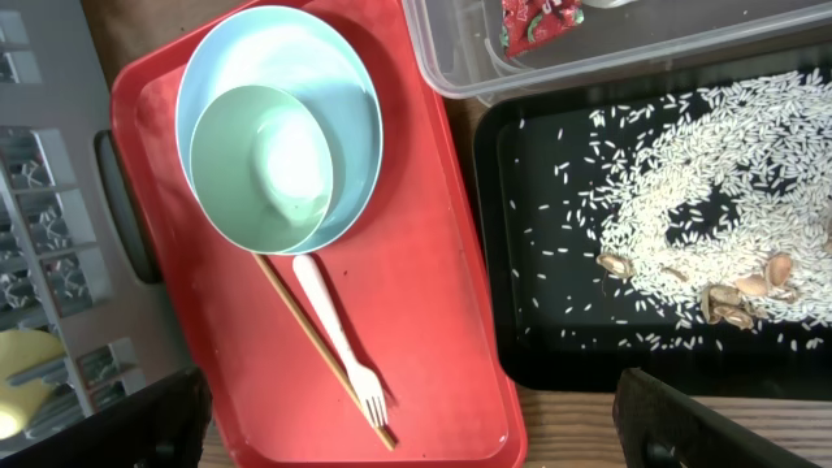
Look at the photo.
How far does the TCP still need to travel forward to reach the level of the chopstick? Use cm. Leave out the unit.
18.6
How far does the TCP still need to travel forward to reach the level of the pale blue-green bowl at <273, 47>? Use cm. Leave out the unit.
28.0
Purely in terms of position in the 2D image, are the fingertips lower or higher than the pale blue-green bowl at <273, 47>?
lower
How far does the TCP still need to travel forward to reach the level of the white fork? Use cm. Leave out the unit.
20.0
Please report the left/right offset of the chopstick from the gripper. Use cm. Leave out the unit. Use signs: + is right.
-2.2
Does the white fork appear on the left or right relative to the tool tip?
left
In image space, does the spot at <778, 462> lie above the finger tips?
no
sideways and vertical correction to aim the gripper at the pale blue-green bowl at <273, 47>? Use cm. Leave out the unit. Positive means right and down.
-10.8, -6.7
